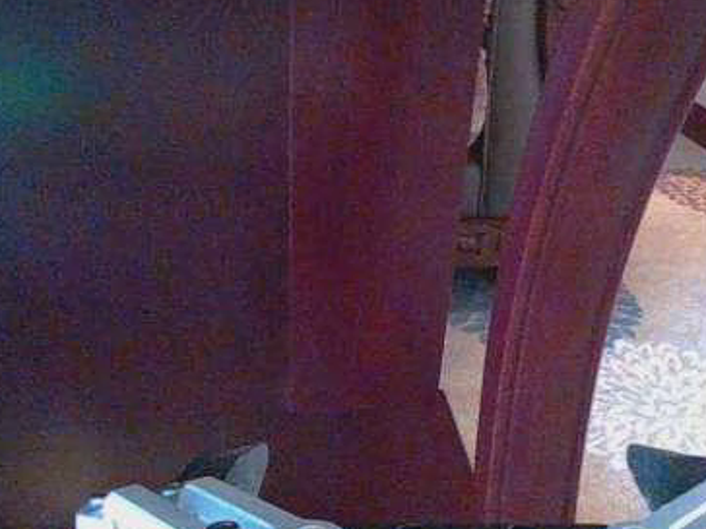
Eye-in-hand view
Of pixel (627, 404) and pixel (675, 194), which lies nearer to the camera? Answer in a sentence. Answer: It's pixel (627, 404).
Which has more distance from the camera: pixel (664, 53) or pixel (699, 190)? Answer in a sentence. Answer: Pixel (699, 190) is further.
If I'm looking through this camera, how far away is pixel (608, 419)? Roughly is fine. Answer in a sentence. Answer: The camera is 100 cm from pixel (608, 419).
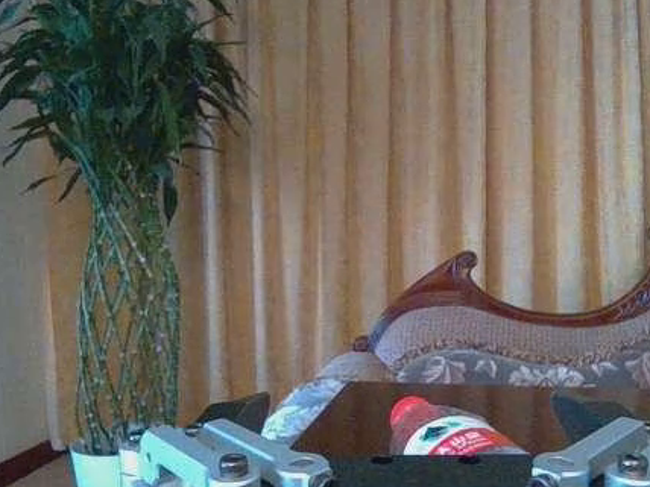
Of pixel (117, 160) and pixel (366, 194), which lies nearer to the camera? Answer in a sentence. Answer: It's pixel (117, 160).
Which has more distance from the camera: pixel (324, 322) or pixel (131, 2)? Answer in a sentence. Answer: Pixel (324, 322) is further.
If I'm looking through this camera, how far away is pixel (114, 34)? Roughly is fine. Answer in a sentence. Answer: The camera is 173 cm from pixel (114, 34).
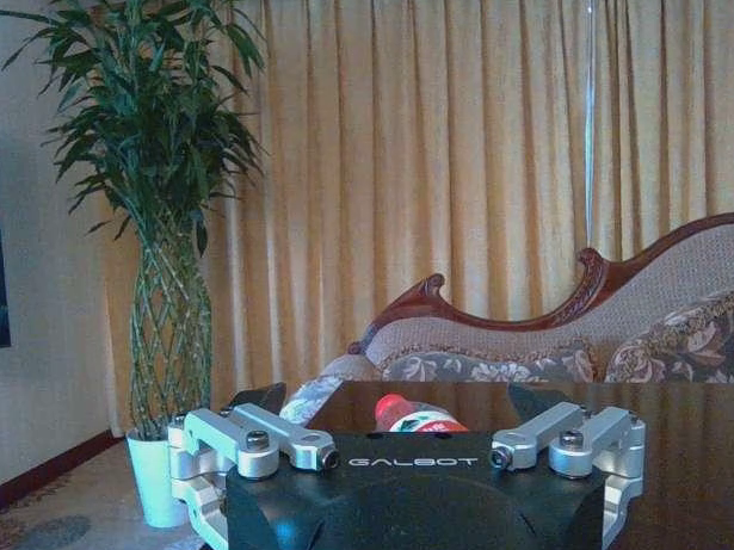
Of pixel (112, 419) and pixel (474, 371), which lies nearer to the camera? Answer in a sentence. Answer: It's pixel (474, 371).
Which has more distance from the camera: pixel (38, 170) or pixel (666, 271)? Answer in a sentence. Answer: Pixel (38, 170) is further.
If I'm looking through this camera, how far away is pixel (562, 230)? Roughly is fine. Answer in a sentence. Answer: The camera is 214 cm from pixel (562, 230).
